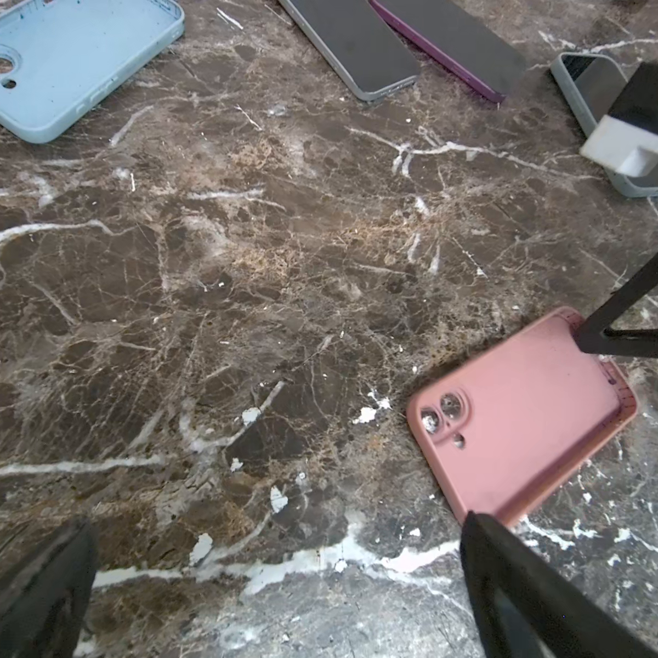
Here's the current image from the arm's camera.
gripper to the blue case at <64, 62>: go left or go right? Left.
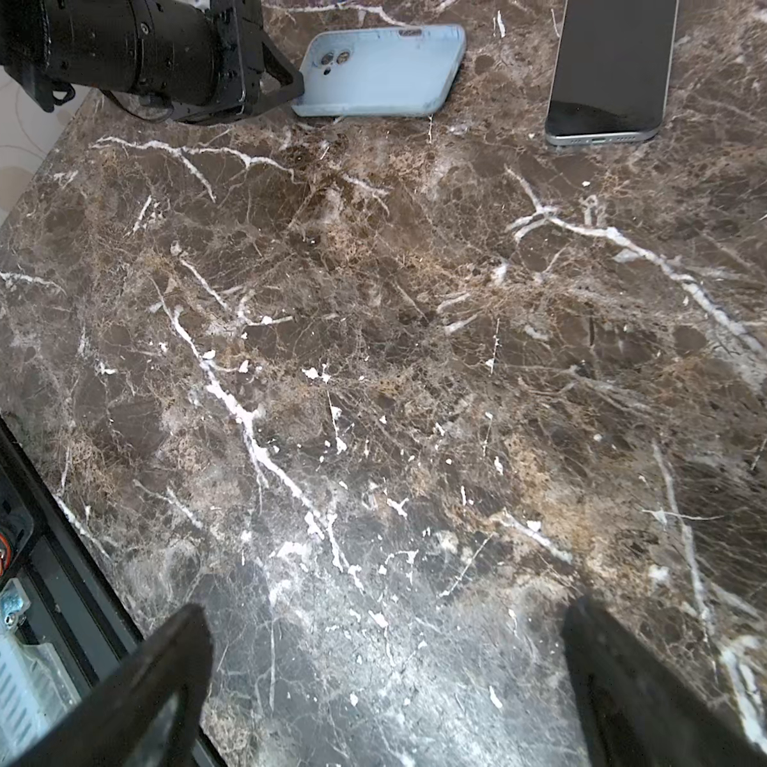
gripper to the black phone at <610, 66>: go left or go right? Right.
